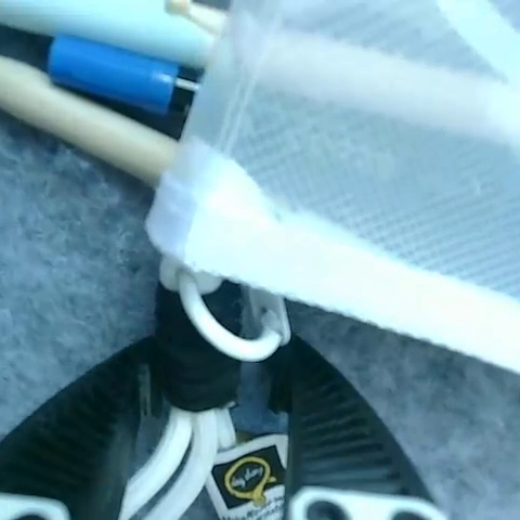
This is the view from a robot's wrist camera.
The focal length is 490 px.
Once the image is turned upside down by a half-turn rotation, is the blue pen seen at column 155, row 86 on the right or left of the beige pen seen at column 18, row 87?
left
Tap the blue pen seen at column 155, row 86 on its side farthest from the beige pen seen at column 18, row 87. Does it scoot left or right as the camera sees it?
left
